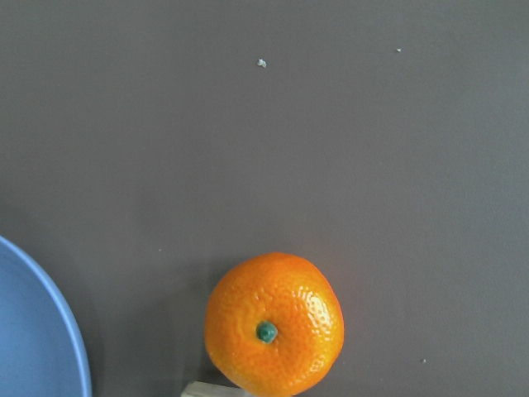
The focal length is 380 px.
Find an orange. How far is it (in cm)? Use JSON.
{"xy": [274, 330], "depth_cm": 17.6}
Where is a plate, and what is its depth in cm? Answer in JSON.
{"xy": [43, 353], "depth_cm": 24.9}
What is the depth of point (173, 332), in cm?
24.2
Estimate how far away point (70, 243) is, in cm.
25.7
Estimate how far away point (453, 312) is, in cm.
22.0
